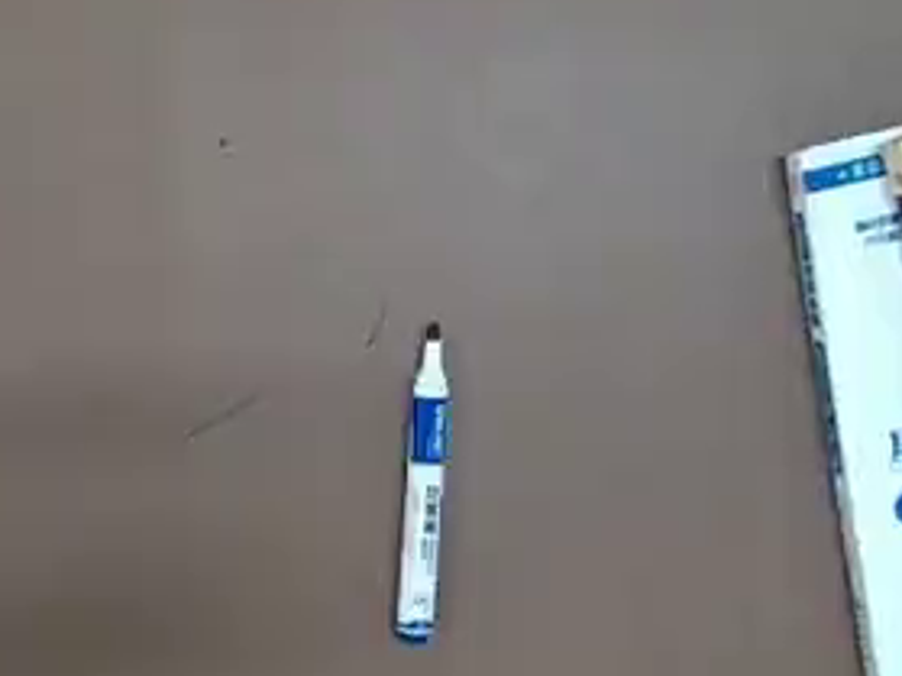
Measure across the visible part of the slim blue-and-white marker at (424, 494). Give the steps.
Real size ≈ 13.5 cm
Opposite edges: (413, 642), (437, 326)
Apparent size = √((437 - 413)² + (642 - 326)²) = 317 px
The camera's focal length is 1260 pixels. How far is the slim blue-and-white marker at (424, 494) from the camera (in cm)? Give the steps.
Distance = focal length · real size / apparent size = 1260 · 13.5 / 317 = 53.7 cm
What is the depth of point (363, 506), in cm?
54.2
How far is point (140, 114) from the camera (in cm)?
51.3
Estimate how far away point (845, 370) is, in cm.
51.8
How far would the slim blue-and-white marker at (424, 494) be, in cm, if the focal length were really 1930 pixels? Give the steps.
Distance = focal length · real size / apparent size = 1930 · 13.5 / 317 = 82.2 cm
